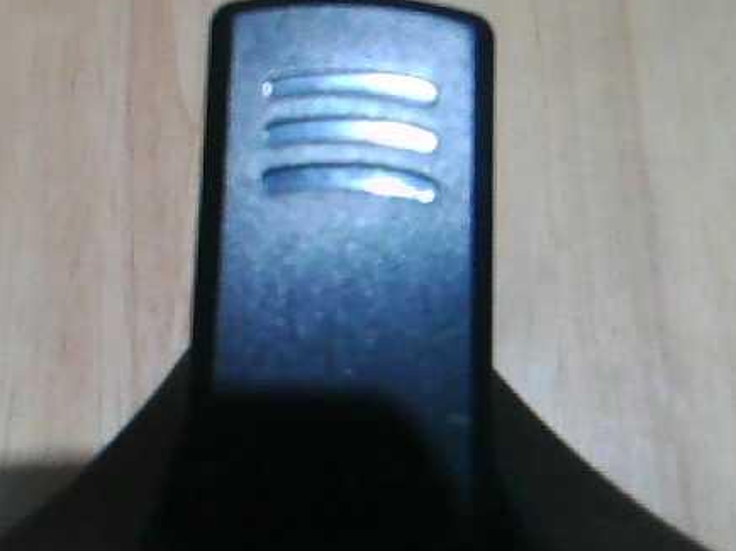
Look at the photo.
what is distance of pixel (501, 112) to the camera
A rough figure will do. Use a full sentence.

Pixel (501, 112) has a depth from the camera of 18 cm.

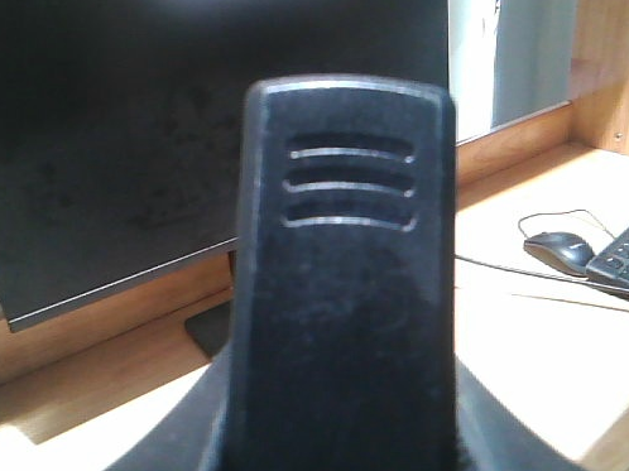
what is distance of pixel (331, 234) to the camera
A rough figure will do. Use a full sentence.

Pixel (331, 234) has a depth from the camera of 9 cm.

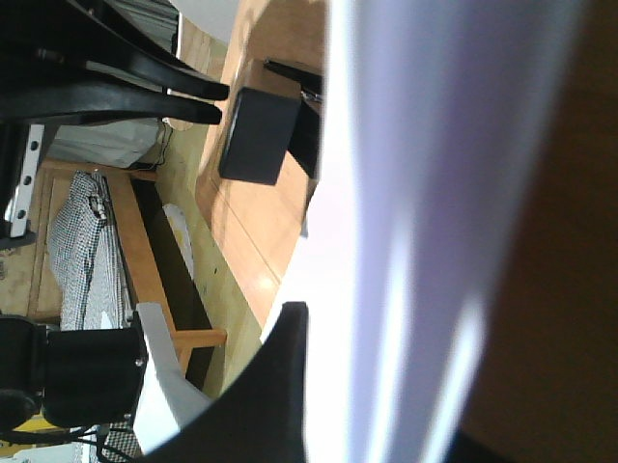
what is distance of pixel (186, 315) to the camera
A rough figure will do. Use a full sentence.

Pixel (186, 315) has a depth from the camera of 213 cm.

